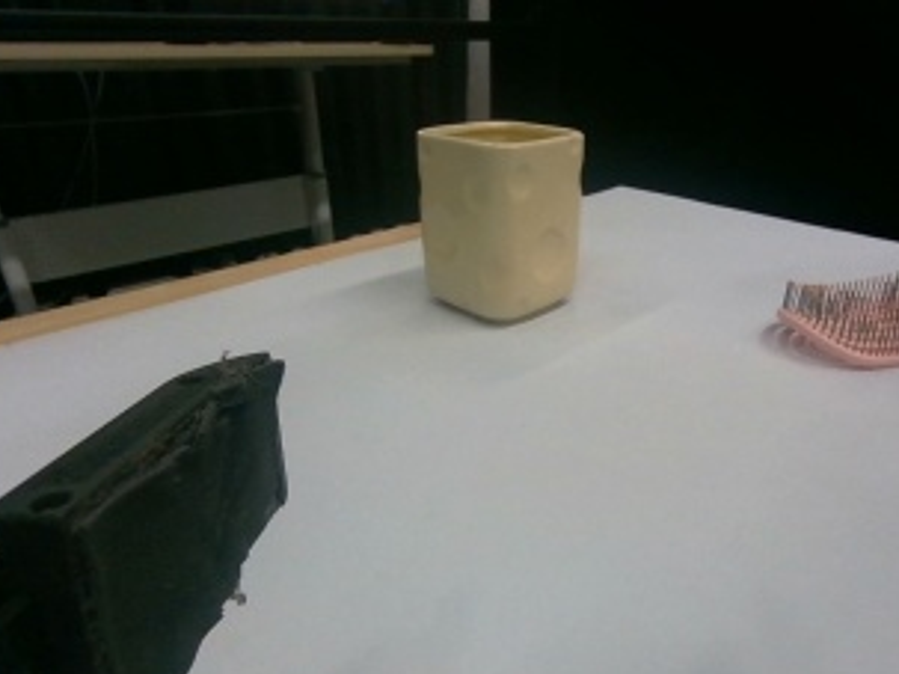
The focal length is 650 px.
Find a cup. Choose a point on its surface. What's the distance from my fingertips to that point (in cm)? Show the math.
Where the fingertips would meet: pixel (591, 399), depth ≈ 11.4 cm
Cup: pixel (499, 167), depth ≈ 35.4 cm
Forward = object depth − fingertip depth = 35.4 − 11.4 = 24.0 cm
Right of the fingertips ≈ -3.0 cm
Down from the fingertips ≈ -11.2 cm
Total distance = √(forward² + right² + down²) = √(24.0² + (-3.0)² + (-11.2)²) = 26.7 cm
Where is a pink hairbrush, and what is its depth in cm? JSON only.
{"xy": [888, 319], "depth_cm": 39.6}
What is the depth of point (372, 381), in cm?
33.9
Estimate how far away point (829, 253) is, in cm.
54.9
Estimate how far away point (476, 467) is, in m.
0.276
